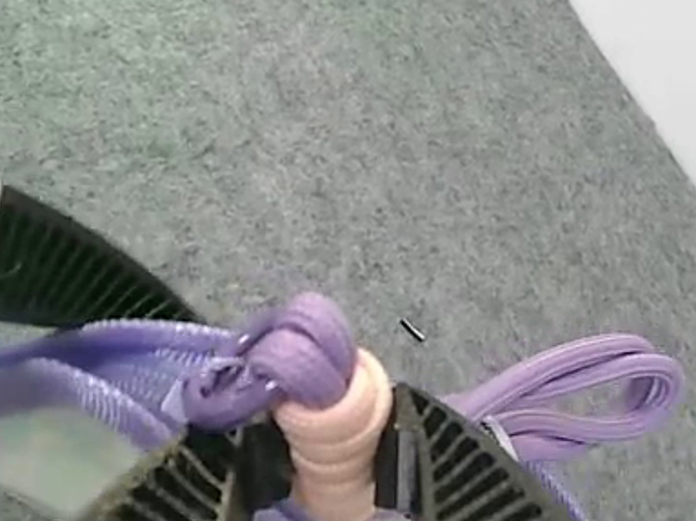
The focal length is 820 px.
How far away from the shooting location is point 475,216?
0.46 m

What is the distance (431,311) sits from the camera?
16.79 inches

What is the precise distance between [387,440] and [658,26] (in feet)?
1.48

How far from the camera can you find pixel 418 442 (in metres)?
0.12

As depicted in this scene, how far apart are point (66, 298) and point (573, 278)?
0.33m

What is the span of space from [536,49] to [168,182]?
252 millimetres

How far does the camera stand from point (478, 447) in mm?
113

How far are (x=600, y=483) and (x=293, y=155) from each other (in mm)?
232

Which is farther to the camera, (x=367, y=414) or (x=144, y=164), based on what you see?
(x=144, y=164)

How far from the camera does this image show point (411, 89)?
47.7 cm

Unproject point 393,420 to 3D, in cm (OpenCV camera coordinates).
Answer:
(0.7, 2.4, 12.4)

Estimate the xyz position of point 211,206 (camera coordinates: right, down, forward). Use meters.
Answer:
(-0.069, -0.027, 0.416)

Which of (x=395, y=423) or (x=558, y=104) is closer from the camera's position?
(x=395, y=423)

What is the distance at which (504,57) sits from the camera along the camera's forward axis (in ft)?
1.66

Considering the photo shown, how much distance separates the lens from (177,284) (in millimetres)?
396

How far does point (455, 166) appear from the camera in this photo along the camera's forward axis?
465 millimetres

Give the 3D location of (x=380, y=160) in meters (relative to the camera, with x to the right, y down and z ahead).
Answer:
(0.018, -0.055, 0.453)

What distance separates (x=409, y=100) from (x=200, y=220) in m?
0.14

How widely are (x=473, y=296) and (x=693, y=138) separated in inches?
7.61

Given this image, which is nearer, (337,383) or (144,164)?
(337,383)

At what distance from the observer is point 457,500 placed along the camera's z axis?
0.10 m
